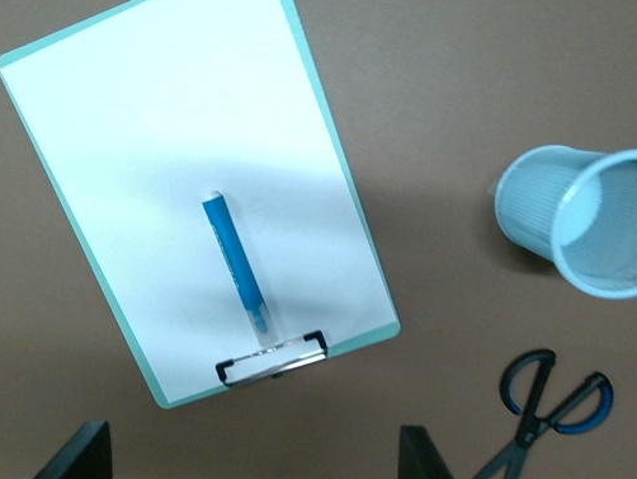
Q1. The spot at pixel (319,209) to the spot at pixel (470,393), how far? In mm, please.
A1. 209

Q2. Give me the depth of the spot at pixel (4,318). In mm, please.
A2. 400

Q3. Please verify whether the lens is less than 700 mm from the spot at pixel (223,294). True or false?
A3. true

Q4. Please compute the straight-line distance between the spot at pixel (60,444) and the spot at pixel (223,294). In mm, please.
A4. 215

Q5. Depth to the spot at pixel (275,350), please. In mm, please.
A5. 408

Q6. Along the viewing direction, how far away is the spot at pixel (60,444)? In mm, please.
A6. 428

